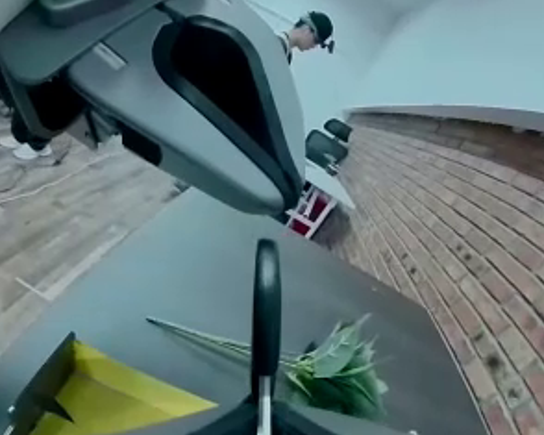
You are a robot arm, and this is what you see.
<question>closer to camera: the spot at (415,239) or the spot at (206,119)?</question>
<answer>Should be the spot at (206,119).</answer>
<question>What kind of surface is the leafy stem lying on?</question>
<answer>It is lying on a plain, dark grey tabletop.</answer>
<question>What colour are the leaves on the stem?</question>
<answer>The leaves are green.</answer>
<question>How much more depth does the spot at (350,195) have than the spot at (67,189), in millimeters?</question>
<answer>Roughly 607 mm farther from the camera.</answer>
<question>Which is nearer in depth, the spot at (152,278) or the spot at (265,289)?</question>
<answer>The spot at (265,289), by the look of it.</answer>
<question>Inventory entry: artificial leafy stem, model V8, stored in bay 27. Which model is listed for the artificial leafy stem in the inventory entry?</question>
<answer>Model V8</answer>
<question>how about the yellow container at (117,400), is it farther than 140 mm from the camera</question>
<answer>yes</answer>
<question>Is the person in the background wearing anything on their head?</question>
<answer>Yes, the person is wearing a dark cap.</answer>
